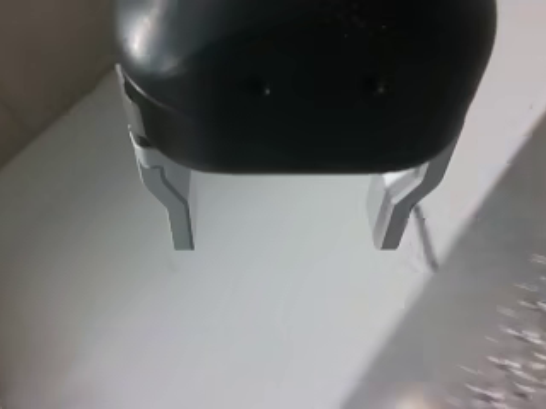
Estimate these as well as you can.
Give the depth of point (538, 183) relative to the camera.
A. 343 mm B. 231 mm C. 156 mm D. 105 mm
A
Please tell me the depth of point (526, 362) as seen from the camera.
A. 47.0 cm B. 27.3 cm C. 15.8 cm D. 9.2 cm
B
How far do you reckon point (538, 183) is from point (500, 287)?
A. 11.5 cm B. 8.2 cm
B
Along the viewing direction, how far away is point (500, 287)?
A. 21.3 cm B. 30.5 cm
B
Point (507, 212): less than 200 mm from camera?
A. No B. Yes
A
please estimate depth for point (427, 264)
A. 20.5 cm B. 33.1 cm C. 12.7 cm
B
